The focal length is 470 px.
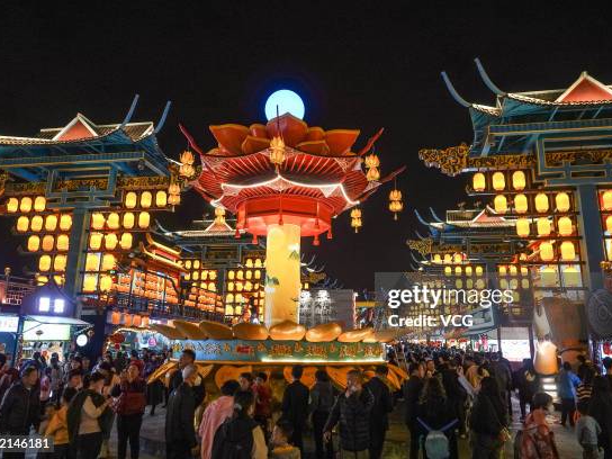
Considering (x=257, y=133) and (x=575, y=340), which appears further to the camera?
(x=575, y=340)

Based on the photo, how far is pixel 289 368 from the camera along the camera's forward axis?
1087 cm

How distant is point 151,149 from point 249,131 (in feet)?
62.6

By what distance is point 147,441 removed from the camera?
10.2m

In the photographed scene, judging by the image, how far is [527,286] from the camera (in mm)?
27055

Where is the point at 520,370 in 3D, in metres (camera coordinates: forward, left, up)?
(14.68, -6.68, -4.40)

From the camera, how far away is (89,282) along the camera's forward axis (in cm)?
2962

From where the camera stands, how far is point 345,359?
1173 centimetres

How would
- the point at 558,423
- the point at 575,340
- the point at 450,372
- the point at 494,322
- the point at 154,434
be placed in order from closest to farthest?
1. the point at 450,372
2. the point at 154,434
3. the point at 558,423
4. the point at 575,340
5. the point at 494,322

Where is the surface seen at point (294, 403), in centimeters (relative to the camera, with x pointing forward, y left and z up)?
(772, 19, -283)

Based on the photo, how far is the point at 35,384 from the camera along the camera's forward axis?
24.6 ft

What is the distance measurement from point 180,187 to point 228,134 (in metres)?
16.0

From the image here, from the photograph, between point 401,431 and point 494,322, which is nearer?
point 401,431

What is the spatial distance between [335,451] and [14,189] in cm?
2923

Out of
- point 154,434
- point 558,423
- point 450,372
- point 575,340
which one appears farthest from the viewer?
point 575,340

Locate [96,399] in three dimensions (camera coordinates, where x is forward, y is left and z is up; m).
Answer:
(6.34, 2.79, -2.27)

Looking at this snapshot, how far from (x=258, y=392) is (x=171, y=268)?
51.5 m

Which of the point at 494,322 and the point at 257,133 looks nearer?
the point at 257,133

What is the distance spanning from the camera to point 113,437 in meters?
11.0

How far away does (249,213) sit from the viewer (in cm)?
1433

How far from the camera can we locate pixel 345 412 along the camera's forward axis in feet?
20.9

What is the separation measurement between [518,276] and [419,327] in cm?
1019

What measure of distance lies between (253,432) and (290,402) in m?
3.23
